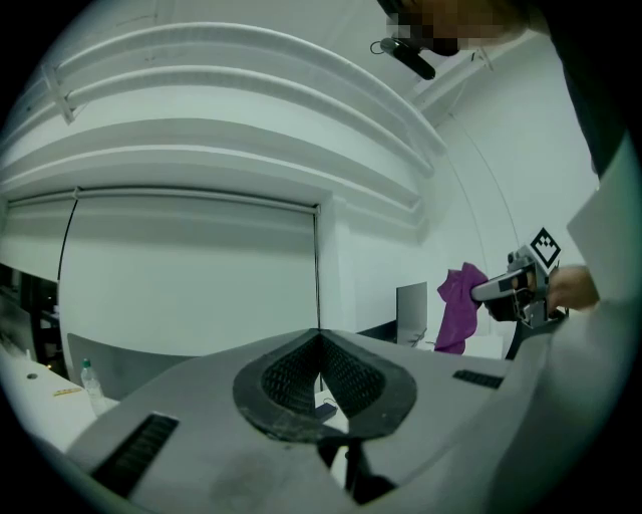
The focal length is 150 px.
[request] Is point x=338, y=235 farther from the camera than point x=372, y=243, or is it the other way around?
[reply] point x=372, y=243
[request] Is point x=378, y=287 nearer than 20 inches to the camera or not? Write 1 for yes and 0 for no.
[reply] 0
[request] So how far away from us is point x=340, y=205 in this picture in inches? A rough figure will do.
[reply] 35
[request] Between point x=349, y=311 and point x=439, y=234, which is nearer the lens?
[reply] point x=349, y=311
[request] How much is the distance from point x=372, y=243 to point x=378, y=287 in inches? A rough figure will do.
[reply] 12
